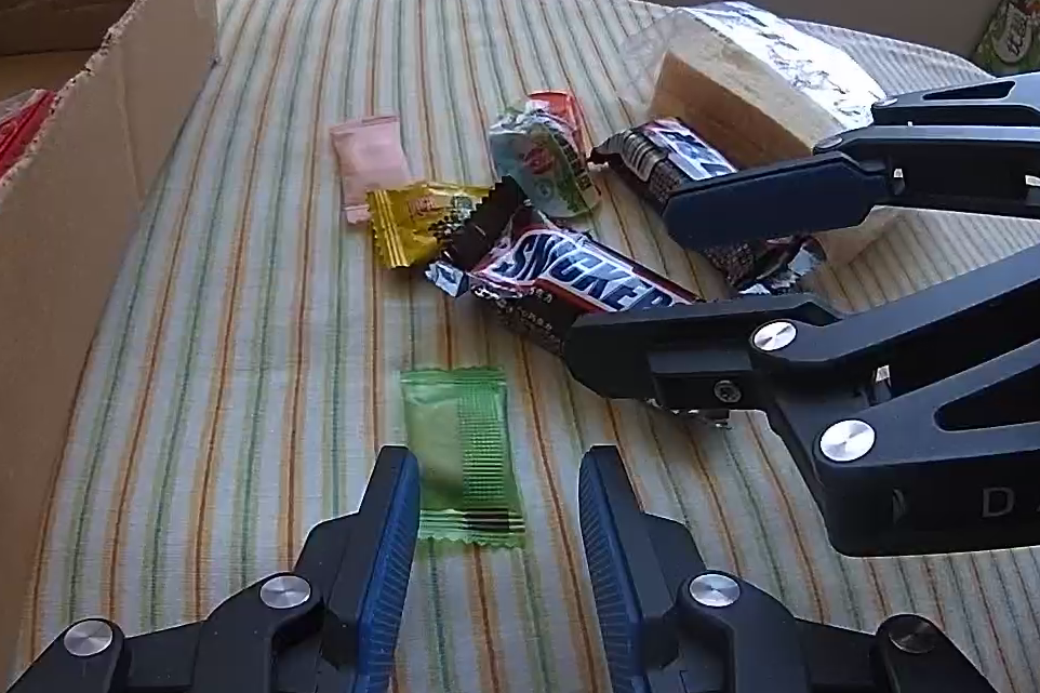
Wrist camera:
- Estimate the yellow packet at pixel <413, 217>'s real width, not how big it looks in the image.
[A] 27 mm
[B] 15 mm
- A
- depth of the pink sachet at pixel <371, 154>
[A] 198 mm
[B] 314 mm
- A
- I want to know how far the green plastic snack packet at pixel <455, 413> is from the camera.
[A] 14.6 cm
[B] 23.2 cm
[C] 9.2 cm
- A
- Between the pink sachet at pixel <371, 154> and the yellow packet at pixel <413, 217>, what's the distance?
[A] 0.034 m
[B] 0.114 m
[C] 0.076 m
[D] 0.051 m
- A
